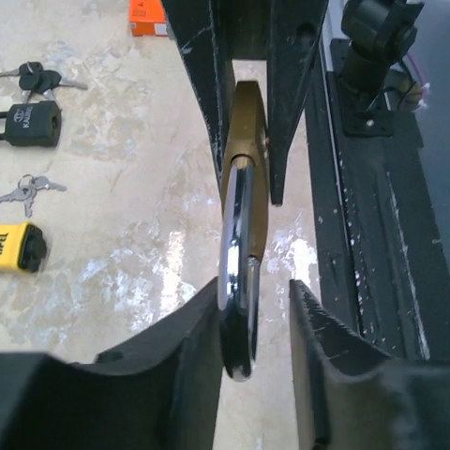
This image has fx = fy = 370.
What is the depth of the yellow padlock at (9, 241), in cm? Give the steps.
True span ≈ 4.6 cm
Edge pixels: (9, 224), (9, 270)
Span in pixels = 270 − 224 = 46 px
Depth = focal length × true span / span in pixels = 370 × 4.6 / 46 = 37.0 cm
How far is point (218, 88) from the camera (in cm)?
14.7
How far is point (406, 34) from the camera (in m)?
0.428
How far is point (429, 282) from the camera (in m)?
0.406
